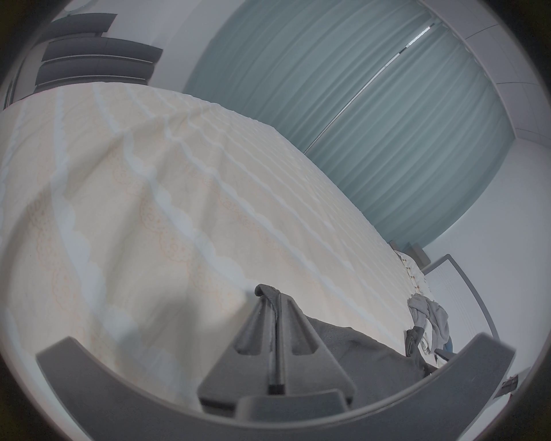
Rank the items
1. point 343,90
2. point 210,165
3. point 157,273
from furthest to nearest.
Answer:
point 343,90, point 210,165, point 157,273

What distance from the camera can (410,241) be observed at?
1308mm

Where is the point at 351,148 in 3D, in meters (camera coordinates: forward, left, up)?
(1.114, -0.661, 0.614)

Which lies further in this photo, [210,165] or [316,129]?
[316,129]

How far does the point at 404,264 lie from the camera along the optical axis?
977 millimetres

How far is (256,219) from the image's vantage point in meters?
0.172

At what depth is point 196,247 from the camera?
10.2 centimetres

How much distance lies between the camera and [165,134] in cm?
15.9

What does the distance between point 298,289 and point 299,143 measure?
1.323m

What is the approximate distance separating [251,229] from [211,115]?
0.382 m

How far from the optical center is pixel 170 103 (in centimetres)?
23.5

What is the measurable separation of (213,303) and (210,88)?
192.8 cm

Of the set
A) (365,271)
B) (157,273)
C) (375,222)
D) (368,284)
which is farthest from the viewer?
(375,222)

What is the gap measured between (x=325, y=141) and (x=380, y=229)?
1026mm

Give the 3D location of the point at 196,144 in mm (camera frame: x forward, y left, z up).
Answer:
(192, 116, 113)

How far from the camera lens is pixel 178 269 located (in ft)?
0.276

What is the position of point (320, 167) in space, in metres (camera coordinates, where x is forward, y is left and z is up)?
(1.264, -0.408, 0.471)

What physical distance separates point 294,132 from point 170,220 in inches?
53.29

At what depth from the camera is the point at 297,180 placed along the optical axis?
401mm

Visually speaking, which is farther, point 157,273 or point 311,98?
point 311,98

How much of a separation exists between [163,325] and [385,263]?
0.702 meters

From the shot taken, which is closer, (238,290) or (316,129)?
(238,290)

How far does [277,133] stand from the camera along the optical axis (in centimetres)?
96.4
